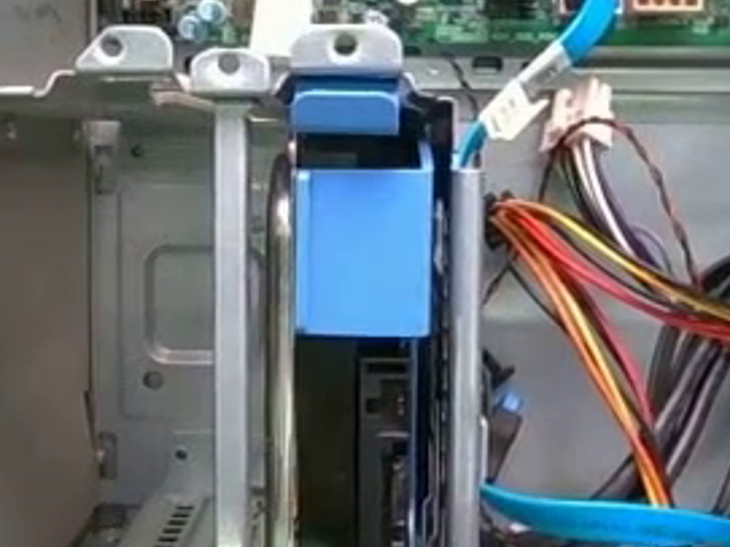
Does the disk near (362, 383) sit beyond the 8 cm mark from the camera?
[A] No
[B] Yes
Answer: B
Which one is more distant from the lens: the spot at pixel (294, 273) or the spot at pixel (707, 346)?
[A] the spot at pixel (294, 273)
[B] the spot at pixel (707, 346)
Answer: B
Give me the depth of the spot at pixel (672, 429).
[A] 26 cm
[B] 16 cm
Answer: A
